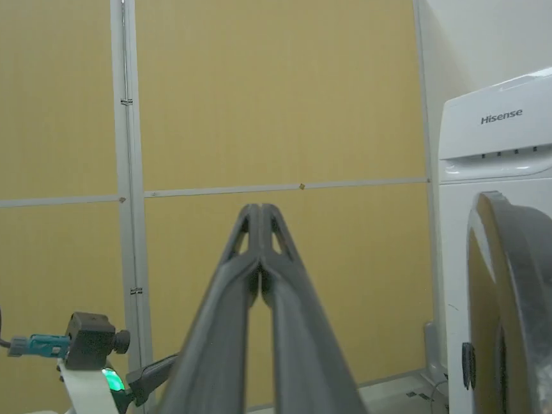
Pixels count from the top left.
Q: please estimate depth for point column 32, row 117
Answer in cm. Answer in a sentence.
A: From the viewpoint of this photo, point column 32, row 117 is 82.9 cm away.
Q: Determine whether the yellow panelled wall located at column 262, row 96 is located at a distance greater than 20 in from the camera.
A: Yes.
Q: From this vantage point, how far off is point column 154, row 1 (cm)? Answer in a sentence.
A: The z-distance from the camera to point column 154, row 1 is 90.7 cm.
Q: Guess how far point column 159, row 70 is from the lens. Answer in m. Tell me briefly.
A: Point column 159, row 70 sits 0.918 m from the camera.
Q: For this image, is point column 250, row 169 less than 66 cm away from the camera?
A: No.
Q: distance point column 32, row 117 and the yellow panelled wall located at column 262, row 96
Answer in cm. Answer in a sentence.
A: Going straight from point column 32, row 117 to the yellow panelled wall located at column 262, row 96 covers 68.7 cm.
